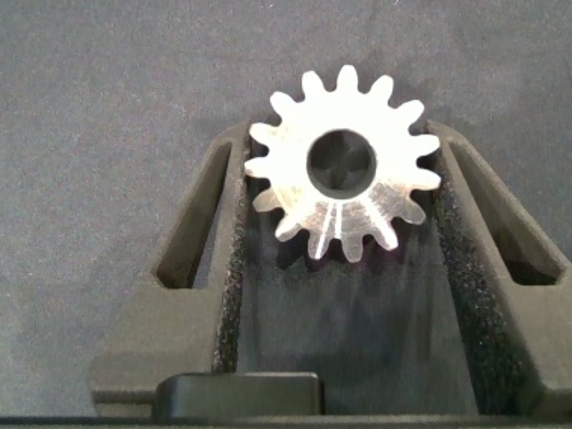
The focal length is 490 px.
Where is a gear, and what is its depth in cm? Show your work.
Location: (341, 198)
Edges: (271, 182), (438, 140)
Span in pixels = sqrt((438 - 271)**2 + (182 - 140)**2) = 172 px
Real span ~ 3.7 cm
Distance from the camera = focal length * real span / span in pixels = 490 * 3.7 / 172 = 10.5 cm
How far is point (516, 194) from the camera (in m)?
0.12
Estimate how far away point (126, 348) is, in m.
0.07
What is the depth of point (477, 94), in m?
0.13
